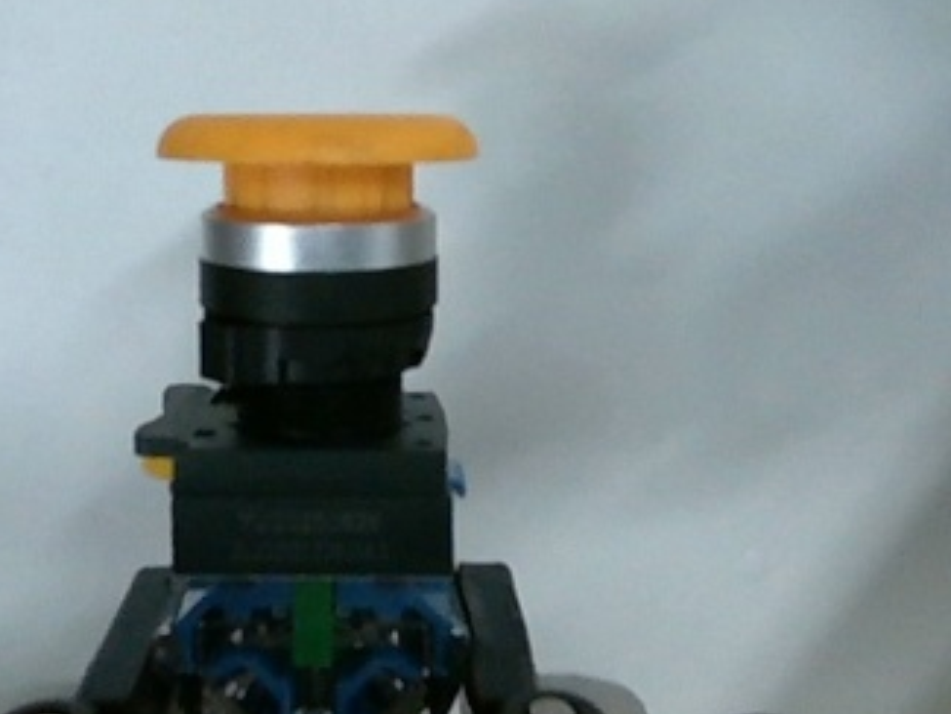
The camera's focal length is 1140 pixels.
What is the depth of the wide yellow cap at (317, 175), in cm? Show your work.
Real size ≈ 1.3 cm
Endpoints: (317, 115), (317, 220)
Size in pixels = 220 - 115 = 105 px
Depth = focal length · real size / size in pixels = 1140 · 1.3 / 105 = 14.1 cm
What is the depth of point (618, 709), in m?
0.137
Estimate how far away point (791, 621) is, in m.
0.207
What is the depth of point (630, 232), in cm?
19.6
